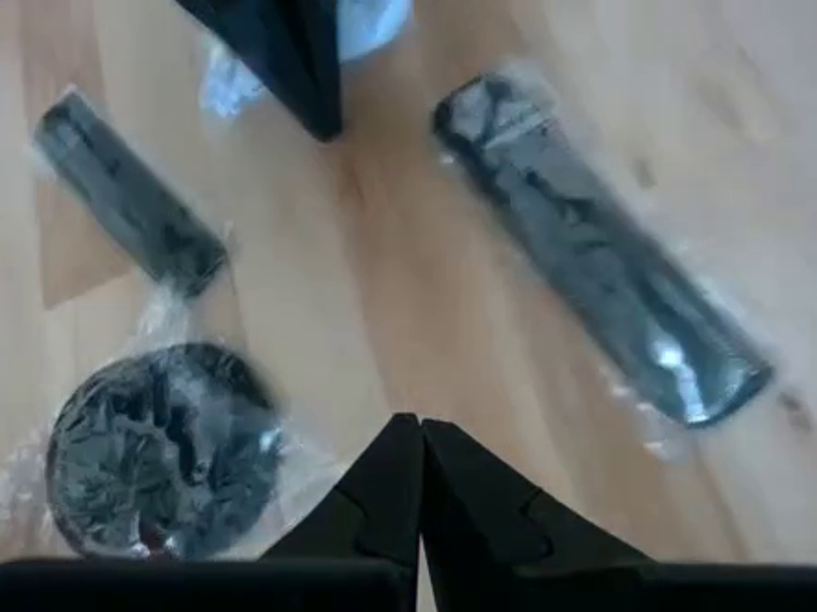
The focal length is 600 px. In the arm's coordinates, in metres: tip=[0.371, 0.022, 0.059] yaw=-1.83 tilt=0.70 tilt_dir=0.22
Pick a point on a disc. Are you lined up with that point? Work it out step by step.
Disc: pixel (161, 450)
Where the gripper would land if lowered vertically: (489, 456)
Offset right in the picture ~ -0.109 m
Offset up in the picture ~ 0.003 m
Picture right, in the arm's axes = (cos(yaw), sin(yaw)) = (cos(-1.83), sin(-1.83)) = (-0.256, -0.967)
Picture up, in the arm's axes = (-sin(yaw), cos(yaw)) = (0.967, -0.256)
Move = offset right * picture right + offset up * picture up = -0.109 * (-0.256, -0.967) + 0.003 * (0.967, -0.256) = (0.031, 0.105) m
Goal = tip + move = (0.371, 0.022) + (0.031, 0.105) = (0.402, 0.127) m
Distance to move = sqrt(0.031**2 + 0.105**2) = 0.109 m
Lined up (within 0.02 m)? 0.109 >= 0.02, so no
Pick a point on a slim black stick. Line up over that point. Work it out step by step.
Slim black stick: pixel (126, 193)
Where the gripper would land if lowered vertically: (489, 456)
Offset right in the picture ~ -0.141 m
Offset up in the picture ~ 0.107 m
Picture right, in the arm's axes = (cos(yaw), sin(yaw)) = (cos(-1.83), sin(-1.83)) = (-0.256, -0.967)
Picture up, in the arm's axes = (-sin(yaw), cos(yaw)) = (0.967, -0.256)
Move = offset right * picture right + offset up * picture up = -0.141 * (-0.256, -0.967) + 0.107 * (0.967, -0.256) = (0.140, 0.109) m
Goal = tip + move = (0.371, 0.022) + (0.140, 0.109) = (0.511, 0.131) m
Distance to move = sqrt(0.140**2 + 0.109**2) = 0.177 m
Lined up to begin with (within 0.02 m)? 0.177 >= 0.02, so no
